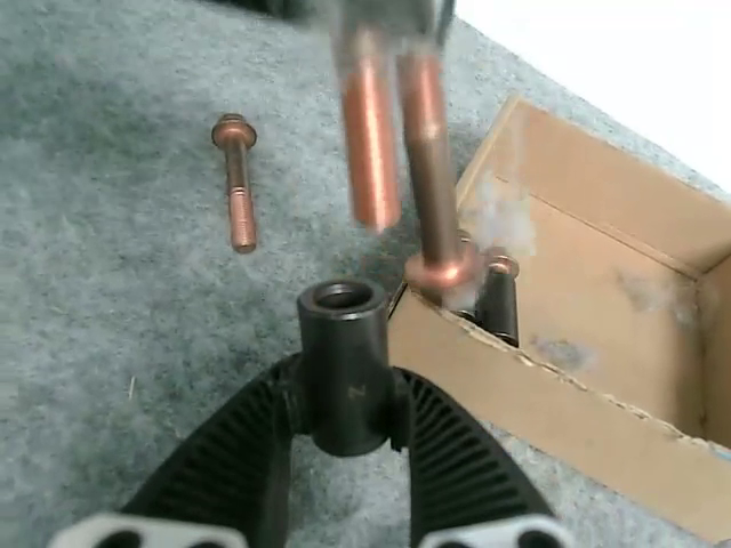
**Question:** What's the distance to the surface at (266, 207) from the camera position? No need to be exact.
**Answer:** Approx. 0.24 m.

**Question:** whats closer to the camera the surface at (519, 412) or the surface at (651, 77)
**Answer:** The surface at (519, 412).

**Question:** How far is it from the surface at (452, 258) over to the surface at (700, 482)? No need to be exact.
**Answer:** Approx. 0.14 m.

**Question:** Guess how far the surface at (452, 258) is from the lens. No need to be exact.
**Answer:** Approx. 0.10 m.

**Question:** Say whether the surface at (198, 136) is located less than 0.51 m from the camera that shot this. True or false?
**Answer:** True.

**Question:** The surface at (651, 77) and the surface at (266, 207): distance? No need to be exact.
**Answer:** Approx. 0.31 m.

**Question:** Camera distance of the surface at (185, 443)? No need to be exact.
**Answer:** Approx. 0.09 m.

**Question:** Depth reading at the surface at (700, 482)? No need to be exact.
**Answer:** Approx. 0.18 m.

